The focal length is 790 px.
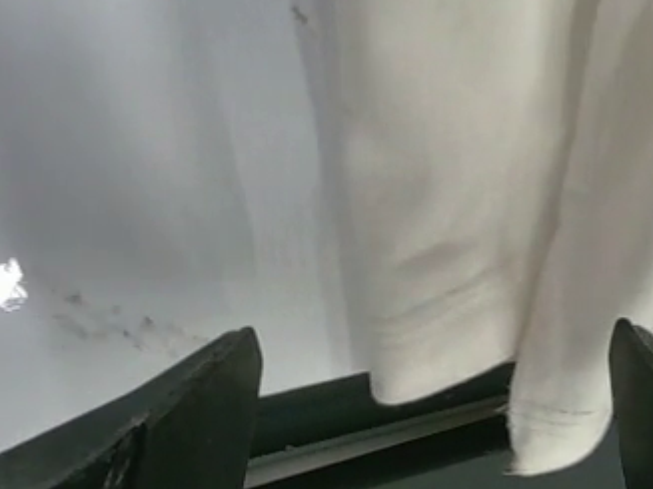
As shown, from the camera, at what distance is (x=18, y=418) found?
0.162 meters

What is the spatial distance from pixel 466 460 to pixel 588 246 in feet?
0.218

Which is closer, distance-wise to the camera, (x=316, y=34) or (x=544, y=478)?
(x=316, y=34)

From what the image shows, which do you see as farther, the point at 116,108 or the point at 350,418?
the point at 350,418

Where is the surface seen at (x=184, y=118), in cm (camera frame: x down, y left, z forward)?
(-2.3, 2.5, 14.6)

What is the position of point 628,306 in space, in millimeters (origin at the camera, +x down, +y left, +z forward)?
(13, -63, 157)

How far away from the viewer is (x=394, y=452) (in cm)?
19.3

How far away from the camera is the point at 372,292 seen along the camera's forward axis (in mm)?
171

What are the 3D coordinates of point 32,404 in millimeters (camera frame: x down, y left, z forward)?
(31, 57, 162)

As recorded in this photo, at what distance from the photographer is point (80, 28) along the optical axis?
0.136 meters

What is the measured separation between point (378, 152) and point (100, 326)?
0.209 ft

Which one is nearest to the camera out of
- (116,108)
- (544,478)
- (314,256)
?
(116,108)

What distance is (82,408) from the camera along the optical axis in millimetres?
165

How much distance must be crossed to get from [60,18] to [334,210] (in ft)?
0.197

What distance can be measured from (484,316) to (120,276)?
8.0 cm

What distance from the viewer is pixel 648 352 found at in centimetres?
12.3

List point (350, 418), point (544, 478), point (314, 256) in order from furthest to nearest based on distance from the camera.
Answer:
point (544, 478), point (350, 418), point (314, 256)

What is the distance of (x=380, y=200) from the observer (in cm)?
16.3

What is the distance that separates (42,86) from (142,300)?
0.144 ft

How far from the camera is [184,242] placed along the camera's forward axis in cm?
15.6

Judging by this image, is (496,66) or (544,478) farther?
(544,478)

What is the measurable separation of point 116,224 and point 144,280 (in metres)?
0.013

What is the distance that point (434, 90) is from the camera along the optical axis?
15.6 centimetres
